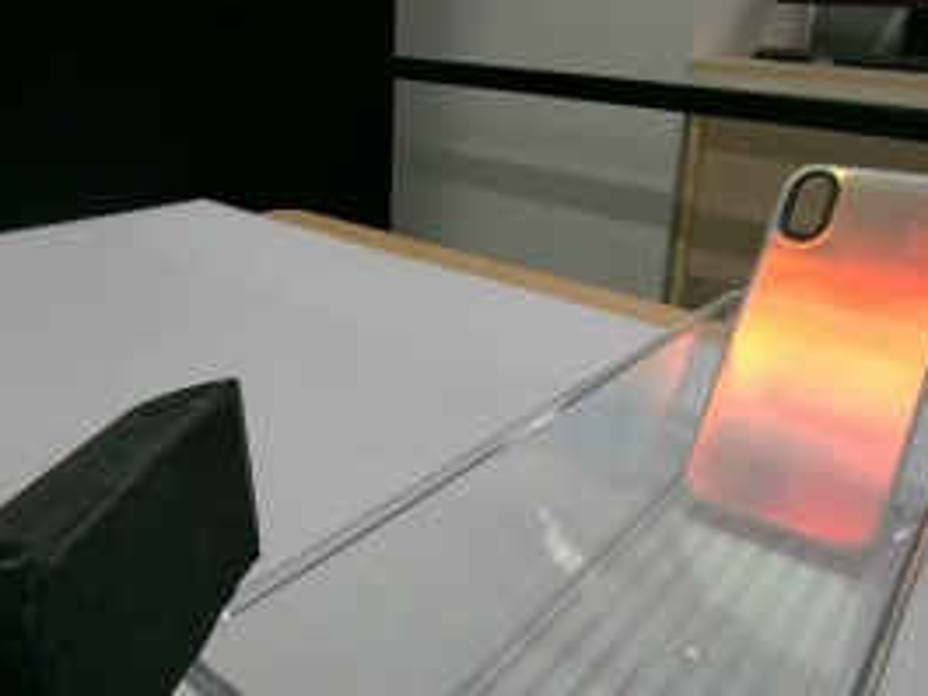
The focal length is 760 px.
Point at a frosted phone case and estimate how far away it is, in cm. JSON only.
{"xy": [870, 232], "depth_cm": 29.0}
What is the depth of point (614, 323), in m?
0.48
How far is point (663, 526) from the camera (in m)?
0.28
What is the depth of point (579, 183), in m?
1.66
